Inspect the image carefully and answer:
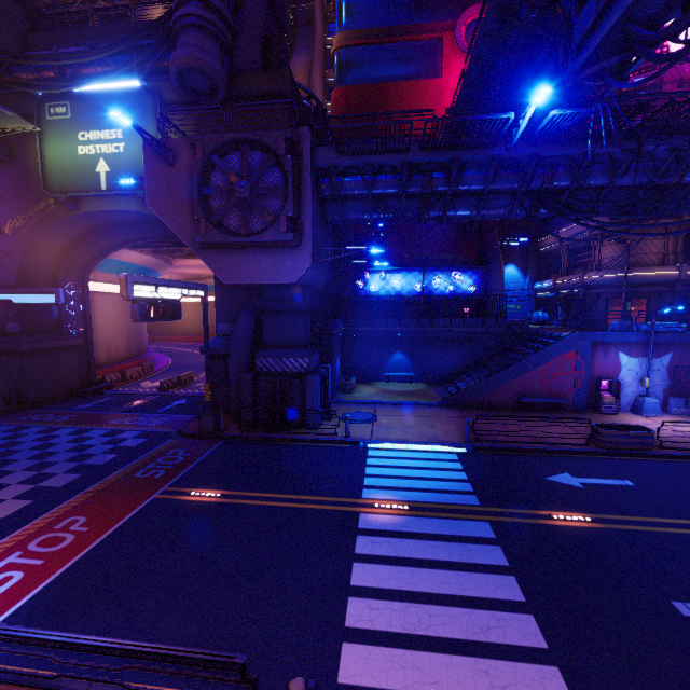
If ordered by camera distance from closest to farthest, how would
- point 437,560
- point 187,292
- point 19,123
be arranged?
point 437,560, point 187,292, point 19,123

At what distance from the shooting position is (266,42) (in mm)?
21297

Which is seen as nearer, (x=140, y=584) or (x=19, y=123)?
(x=140, y=584)

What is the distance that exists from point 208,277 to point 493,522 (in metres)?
55.0

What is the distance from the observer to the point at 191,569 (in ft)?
27.3

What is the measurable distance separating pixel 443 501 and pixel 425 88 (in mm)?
36112

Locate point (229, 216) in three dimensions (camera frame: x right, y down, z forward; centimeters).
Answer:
(-476, -529, 1417)

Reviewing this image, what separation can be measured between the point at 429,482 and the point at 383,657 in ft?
22.0

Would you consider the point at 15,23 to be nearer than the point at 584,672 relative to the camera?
No

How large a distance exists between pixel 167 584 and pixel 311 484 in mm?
5315

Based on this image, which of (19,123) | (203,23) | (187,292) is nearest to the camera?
(187,292)

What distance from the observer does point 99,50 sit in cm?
1817

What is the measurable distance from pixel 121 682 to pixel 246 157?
1508 cm

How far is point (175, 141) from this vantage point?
14633 mm

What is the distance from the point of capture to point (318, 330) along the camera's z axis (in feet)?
75.5

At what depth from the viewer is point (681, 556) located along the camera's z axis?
870 centimetres

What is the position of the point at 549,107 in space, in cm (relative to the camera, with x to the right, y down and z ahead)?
(792, -922, 1338)

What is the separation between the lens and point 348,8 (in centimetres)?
3275

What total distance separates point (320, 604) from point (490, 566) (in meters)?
4.18

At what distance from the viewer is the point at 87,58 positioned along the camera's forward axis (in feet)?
59.2

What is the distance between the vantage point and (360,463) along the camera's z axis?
46.1 ft

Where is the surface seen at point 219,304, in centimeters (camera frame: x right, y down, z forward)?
(-743, -239, 2041)
